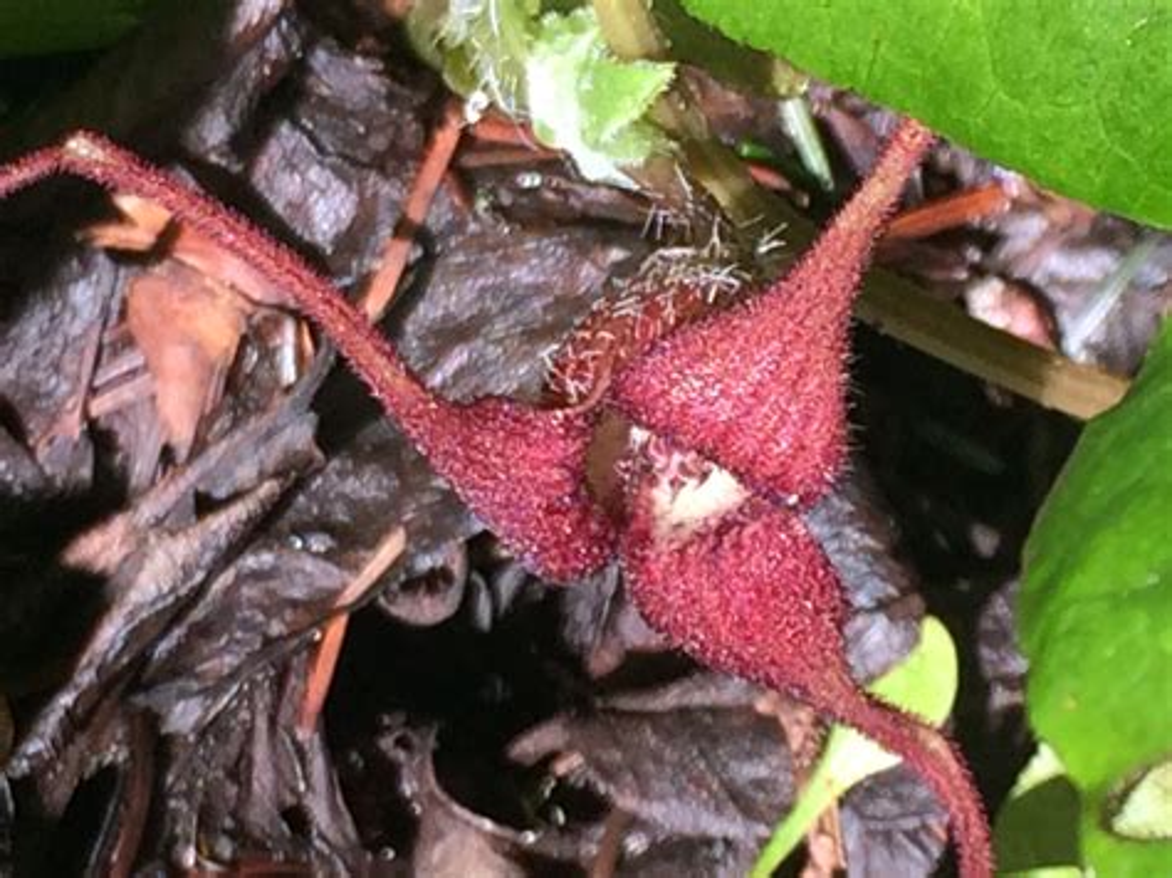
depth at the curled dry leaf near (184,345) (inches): 8
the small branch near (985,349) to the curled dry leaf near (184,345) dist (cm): 5
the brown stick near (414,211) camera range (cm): 20
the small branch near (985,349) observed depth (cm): 20
